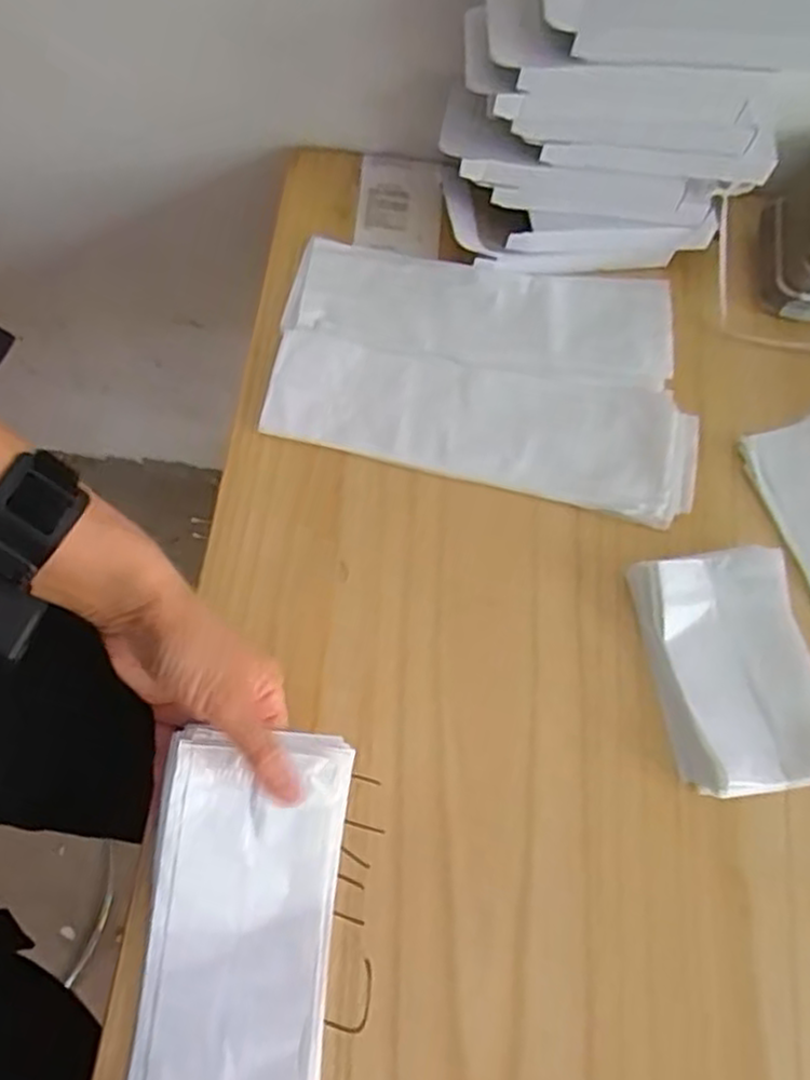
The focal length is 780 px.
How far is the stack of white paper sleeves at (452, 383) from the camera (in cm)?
51.0
